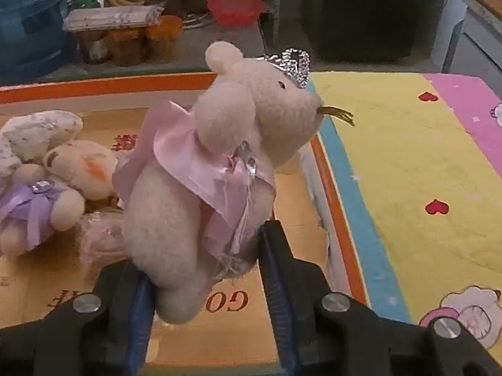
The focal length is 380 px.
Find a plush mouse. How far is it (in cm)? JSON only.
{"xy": [194, 186], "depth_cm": 9.5}
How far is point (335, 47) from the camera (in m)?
1.900
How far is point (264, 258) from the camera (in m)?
0.100
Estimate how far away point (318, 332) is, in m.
0.072
